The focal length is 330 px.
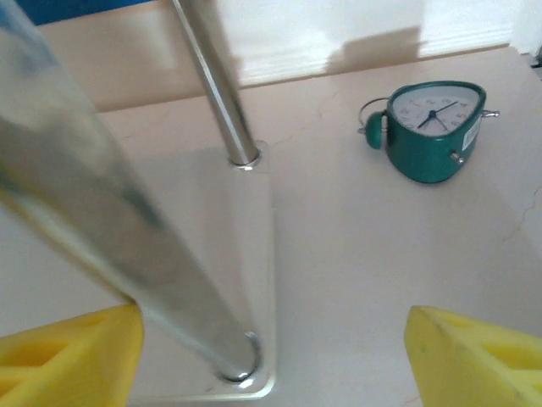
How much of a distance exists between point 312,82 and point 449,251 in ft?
0.909

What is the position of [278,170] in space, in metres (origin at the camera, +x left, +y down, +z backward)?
(-0.009, -0.036, -0.358)

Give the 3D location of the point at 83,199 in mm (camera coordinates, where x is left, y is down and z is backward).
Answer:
(40, -1, -72)

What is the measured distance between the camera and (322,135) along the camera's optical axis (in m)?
0.377

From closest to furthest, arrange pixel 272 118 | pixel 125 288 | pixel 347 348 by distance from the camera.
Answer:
1. pixel 125 288
2. pixel 347 348
3. pixel 272 118

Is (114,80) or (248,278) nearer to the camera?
(248,278)

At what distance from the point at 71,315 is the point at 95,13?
0.361 metres

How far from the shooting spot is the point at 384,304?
0.253 m

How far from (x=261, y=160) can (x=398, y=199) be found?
132mm

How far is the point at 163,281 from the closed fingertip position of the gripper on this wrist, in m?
0.036

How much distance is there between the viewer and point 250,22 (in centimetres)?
39.9

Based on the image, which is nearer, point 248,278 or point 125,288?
point 125,288

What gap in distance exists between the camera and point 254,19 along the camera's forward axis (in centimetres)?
39.6

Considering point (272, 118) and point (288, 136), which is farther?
point (272, 118)

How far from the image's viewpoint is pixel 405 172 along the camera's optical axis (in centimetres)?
31.4

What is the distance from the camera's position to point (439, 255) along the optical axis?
0.876 feet

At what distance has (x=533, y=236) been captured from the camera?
261mm

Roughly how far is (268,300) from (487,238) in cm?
19.1

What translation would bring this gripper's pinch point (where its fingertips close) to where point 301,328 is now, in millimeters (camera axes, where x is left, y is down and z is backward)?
(-24, 62, -161)

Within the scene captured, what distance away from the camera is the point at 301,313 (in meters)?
0.262

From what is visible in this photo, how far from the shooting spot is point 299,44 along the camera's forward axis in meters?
0.419

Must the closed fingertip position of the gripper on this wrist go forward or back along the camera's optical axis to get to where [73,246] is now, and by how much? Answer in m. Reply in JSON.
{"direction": "back", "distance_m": 0.021}

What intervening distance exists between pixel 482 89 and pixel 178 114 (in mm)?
349

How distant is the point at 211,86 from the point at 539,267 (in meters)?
0.275

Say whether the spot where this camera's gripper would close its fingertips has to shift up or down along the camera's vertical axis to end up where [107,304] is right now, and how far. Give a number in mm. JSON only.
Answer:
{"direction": "down", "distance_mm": 35}

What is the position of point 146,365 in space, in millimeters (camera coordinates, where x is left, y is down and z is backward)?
(75, 99, -201)

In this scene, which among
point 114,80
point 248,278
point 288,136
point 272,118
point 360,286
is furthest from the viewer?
point 114,80
